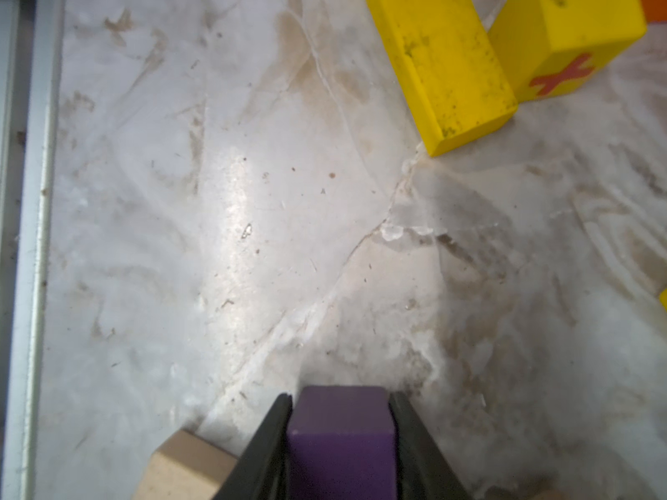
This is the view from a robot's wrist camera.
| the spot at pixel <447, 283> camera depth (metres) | 0.10 |
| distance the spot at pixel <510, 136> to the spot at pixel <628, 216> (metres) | 0.05 |
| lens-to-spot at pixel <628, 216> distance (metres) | 0.10 |
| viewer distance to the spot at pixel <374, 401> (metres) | 0.09 |
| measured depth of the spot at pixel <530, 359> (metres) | 0.10 |
